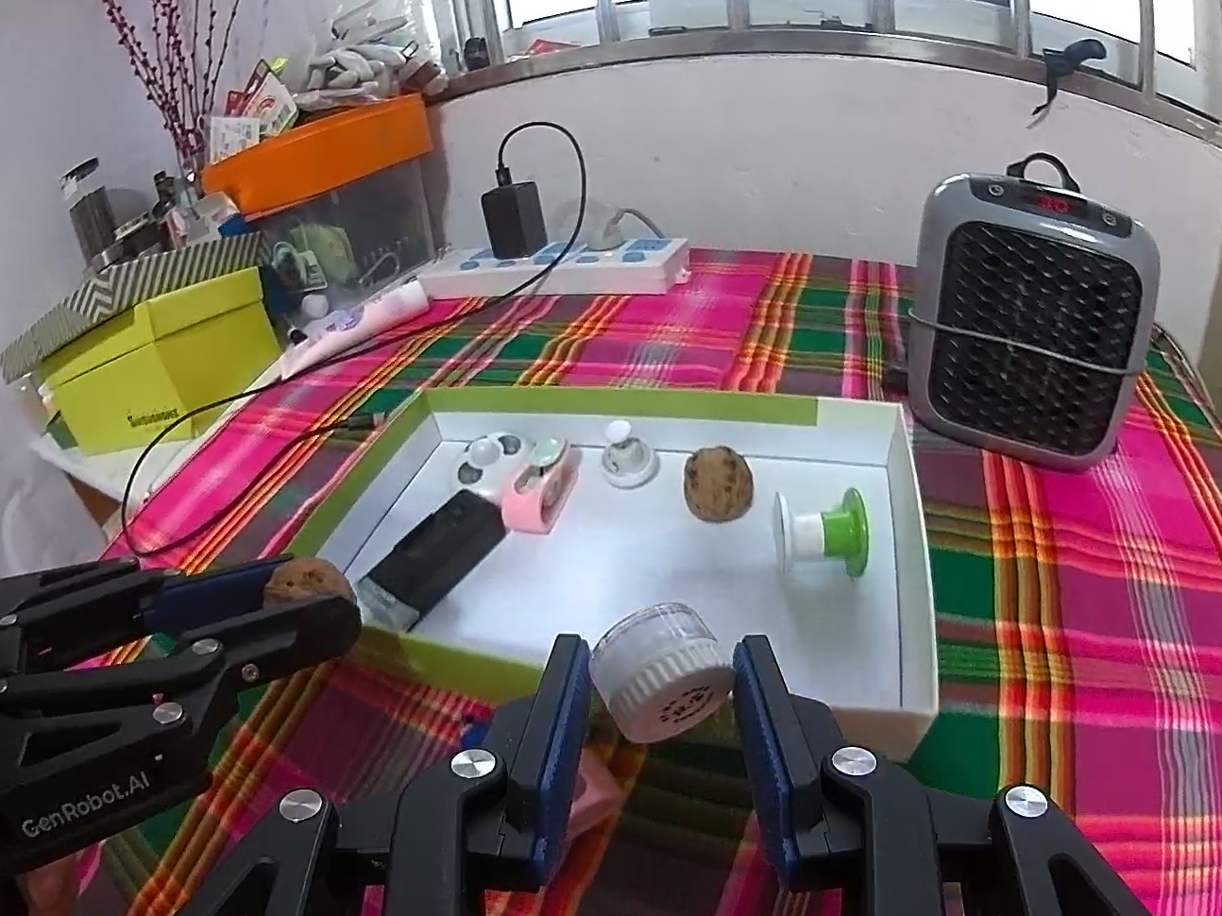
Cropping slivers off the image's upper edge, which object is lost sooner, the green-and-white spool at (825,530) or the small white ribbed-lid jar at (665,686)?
the green-and-white spool
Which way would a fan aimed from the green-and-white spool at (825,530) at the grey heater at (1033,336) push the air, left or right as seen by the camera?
right
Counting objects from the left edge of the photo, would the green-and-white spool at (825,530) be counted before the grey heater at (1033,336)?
yes
